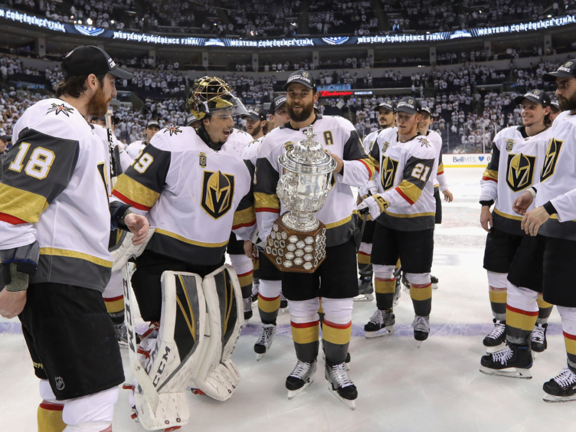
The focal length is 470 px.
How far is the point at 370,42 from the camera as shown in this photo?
27.8 meters

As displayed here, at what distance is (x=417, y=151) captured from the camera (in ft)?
10.8

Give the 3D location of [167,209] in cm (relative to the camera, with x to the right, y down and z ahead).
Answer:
(-63, -3, 244)

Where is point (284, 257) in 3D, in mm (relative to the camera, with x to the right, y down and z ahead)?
(-15, 207, 2311)

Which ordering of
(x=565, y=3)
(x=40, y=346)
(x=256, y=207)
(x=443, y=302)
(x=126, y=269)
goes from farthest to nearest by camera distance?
(x=565, y=3), (x=443, y=302), (x=256, y=207), (x=126, y=269), (x=40, y=346)

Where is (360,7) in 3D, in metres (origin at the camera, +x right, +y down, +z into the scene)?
(4.73, -13.62, 30.55)

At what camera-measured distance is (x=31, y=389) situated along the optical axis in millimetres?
2701

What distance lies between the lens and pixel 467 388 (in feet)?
8.95

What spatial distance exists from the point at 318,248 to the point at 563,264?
1333 millimetres

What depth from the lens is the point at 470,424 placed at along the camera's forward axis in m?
2.35

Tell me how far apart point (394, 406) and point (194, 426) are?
1064mm

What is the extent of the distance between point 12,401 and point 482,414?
2528 mm

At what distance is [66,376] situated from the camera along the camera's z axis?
1.53 metres

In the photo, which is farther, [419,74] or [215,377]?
[419,74]

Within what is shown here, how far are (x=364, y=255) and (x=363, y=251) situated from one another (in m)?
0.03

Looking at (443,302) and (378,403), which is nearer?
(378,403)

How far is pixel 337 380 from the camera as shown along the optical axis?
2619mm

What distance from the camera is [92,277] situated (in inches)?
64.3

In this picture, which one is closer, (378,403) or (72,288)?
(72,288)

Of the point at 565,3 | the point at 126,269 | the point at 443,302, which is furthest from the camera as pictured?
the point at 565,3

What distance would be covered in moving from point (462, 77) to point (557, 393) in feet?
85.3

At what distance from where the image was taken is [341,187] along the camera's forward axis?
2.69m

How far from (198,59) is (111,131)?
2740 centimetres
